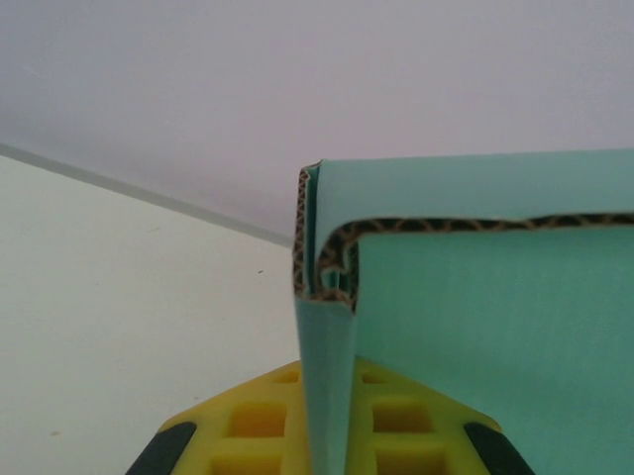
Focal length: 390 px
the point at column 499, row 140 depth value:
0.429 metres.
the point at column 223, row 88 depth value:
0.400 metres.
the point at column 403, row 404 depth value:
0.071 metres.
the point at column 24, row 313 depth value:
0.275 metres.
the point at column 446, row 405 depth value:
0.068 metres.
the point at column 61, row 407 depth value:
0.242 metres.
